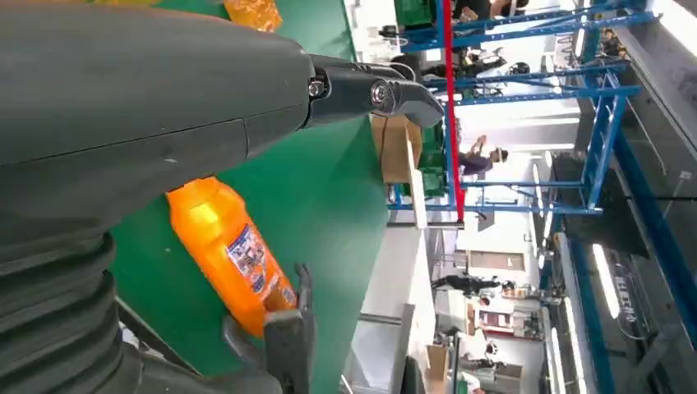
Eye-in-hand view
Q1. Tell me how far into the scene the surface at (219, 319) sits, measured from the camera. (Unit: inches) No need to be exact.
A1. roughly 19 inches

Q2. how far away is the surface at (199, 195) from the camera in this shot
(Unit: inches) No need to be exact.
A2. roughly 15 inches

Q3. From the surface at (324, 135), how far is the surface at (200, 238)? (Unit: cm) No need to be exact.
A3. roughly 45 centimeters

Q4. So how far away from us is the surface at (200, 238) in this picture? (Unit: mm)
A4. roughly 389 millimeters

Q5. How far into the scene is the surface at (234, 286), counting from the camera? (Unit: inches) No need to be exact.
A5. roughly 17 inches

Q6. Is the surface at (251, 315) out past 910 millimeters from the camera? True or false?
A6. false

